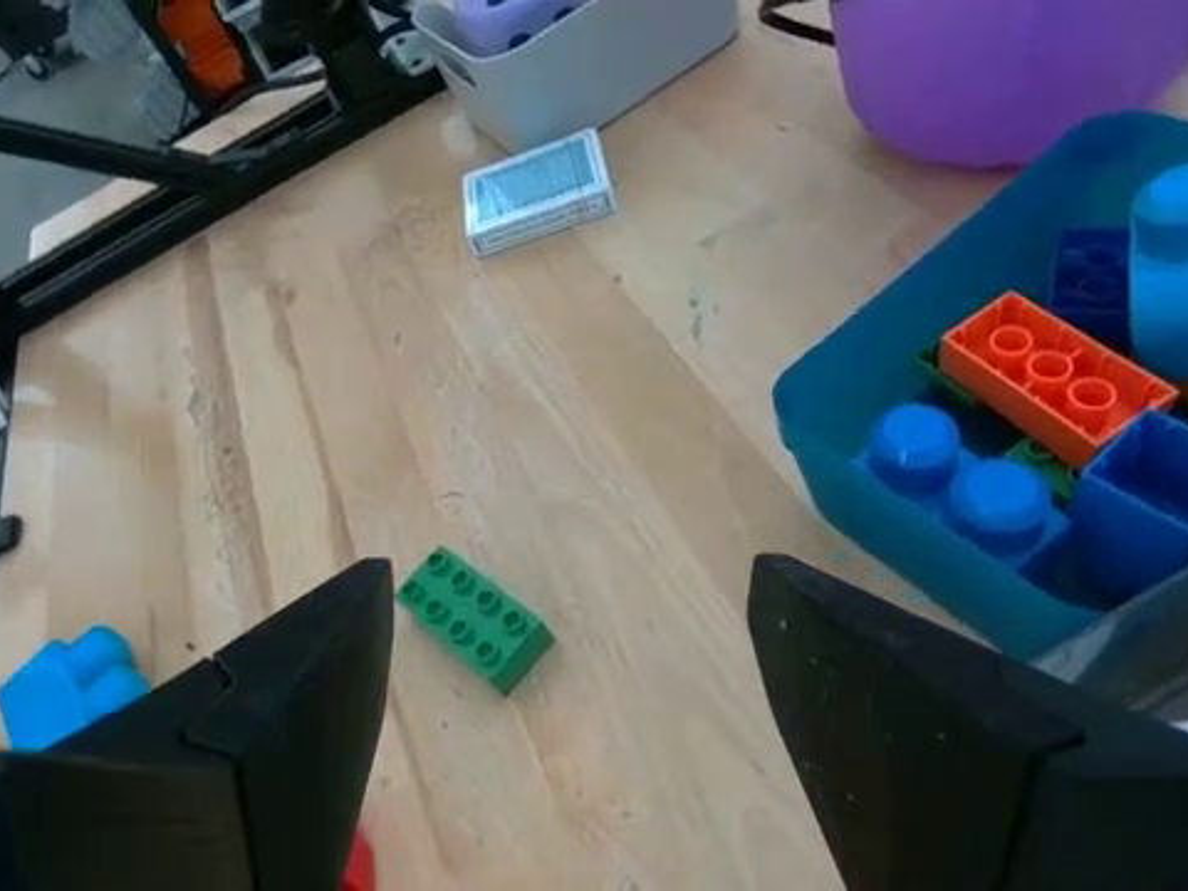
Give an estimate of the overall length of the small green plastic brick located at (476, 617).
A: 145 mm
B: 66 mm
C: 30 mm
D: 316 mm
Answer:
B
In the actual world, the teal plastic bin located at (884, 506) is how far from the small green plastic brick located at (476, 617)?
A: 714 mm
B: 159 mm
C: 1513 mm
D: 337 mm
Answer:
B
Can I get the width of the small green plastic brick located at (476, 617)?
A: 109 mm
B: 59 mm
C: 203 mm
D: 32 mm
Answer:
D
